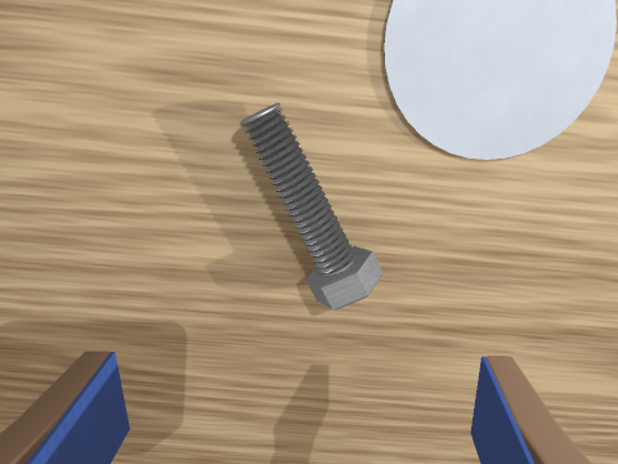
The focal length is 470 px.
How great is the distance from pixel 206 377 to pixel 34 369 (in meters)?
0.097

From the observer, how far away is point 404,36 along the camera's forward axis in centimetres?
20.1

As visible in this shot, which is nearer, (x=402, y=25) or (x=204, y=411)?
(x=402, y=25)

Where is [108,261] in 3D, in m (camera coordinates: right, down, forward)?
(-0.103, 0.015, 0.252)

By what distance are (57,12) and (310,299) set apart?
17.5 cm

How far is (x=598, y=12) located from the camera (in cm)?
19.2

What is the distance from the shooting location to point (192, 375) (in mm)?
276

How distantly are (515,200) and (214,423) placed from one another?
8.43 inches

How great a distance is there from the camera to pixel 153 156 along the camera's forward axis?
0.230m

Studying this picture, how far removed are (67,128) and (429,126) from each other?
16.8cm

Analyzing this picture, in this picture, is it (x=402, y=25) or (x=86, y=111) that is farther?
(x=86, y=111)

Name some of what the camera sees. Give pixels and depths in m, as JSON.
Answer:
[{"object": "bolt", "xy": [312, 214], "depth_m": 0.211}, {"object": "coaster", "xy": [496, 68], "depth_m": 0.203}]

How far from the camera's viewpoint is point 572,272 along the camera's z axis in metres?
0.240

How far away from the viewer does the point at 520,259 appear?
0.785ft

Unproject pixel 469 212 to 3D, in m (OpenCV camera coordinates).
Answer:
(0.080, -0.010, 0.232)

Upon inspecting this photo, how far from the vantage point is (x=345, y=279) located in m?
0.214

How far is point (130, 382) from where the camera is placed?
28.0 cm
